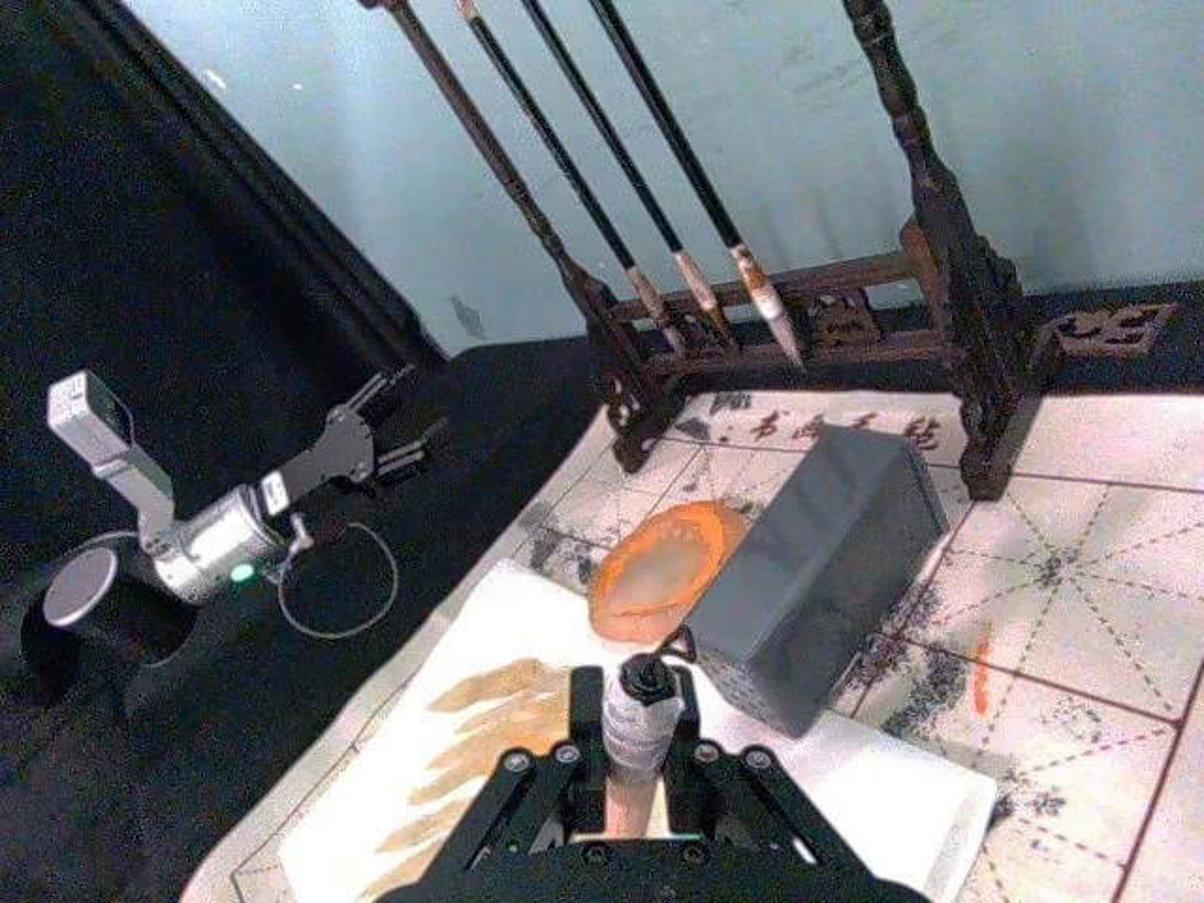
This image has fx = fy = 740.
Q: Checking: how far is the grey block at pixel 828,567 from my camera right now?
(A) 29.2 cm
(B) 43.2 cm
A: A
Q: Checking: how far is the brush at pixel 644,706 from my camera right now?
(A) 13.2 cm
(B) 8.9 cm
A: A
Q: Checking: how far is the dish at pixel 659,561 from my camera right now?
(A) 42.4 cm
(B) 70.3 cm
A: A
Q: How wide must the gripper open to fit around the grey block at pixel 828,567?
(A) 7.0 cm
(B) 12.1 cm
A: A
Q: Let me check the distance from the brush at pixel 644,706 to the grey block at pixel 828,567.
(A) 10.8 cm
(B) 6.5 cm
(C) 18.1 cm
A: C
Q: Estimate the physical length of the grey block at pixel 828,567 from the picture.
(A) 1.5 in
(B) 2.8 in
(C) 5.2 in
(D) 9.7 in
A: C
